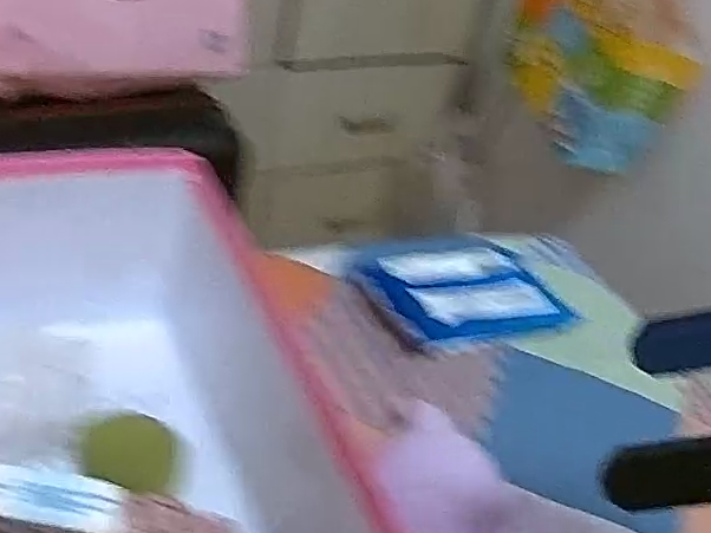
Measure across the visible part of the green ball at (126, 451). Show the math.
Actual span: about 5.2 cm
Opposite edges: (75, 435), (184, 469)
Span in the image = sqrt((184 - 75)^2 + (469 - 435)^2) = 114 px
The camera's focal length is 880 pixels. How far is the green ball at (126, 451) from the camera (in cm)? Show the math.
Distance from the camera = focal length * actual span / span in the image = 880 * 5.2 / 114 = 40.1 cm
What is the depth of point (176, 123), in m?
1.02
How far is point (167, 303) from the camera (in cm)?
50.0
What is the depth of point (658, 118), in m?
1.02
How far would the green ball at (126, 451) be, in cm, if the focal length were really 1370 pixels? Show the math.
Distance from the camera = focal length * actual span / span in the image = 1370 * 5.2 / 114 = 62.5 cm
